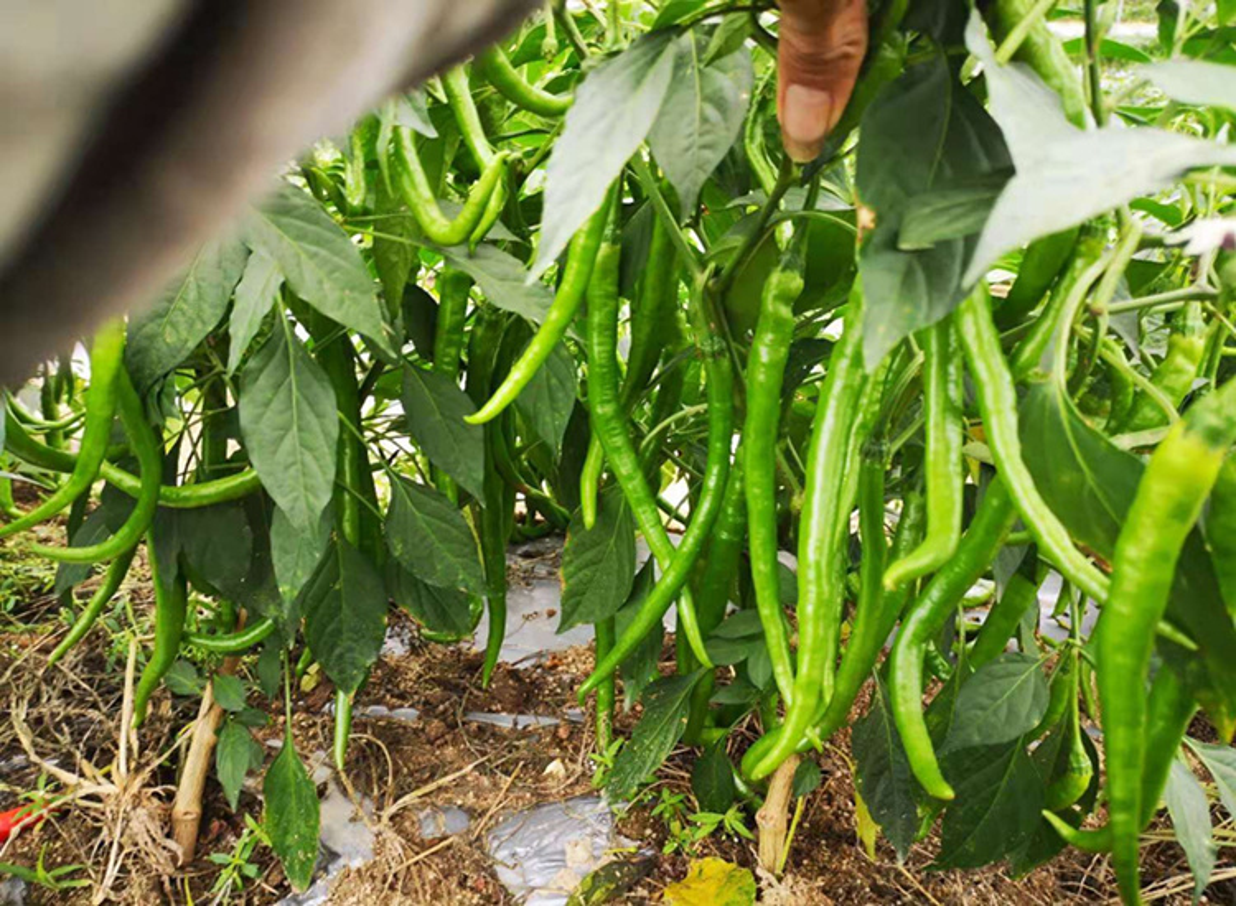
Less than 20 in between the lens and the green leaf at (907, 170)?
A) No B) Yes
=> B
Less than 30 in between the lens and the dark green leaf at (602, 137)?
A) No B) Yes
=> B
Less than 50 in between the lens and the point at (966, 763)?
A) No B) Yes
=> B
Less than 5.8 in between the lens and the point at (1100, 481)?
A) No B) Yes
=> A
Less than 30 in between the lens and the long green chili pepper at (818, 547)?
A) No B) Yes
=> B
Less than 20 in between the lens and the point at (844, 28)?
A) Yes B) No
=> A
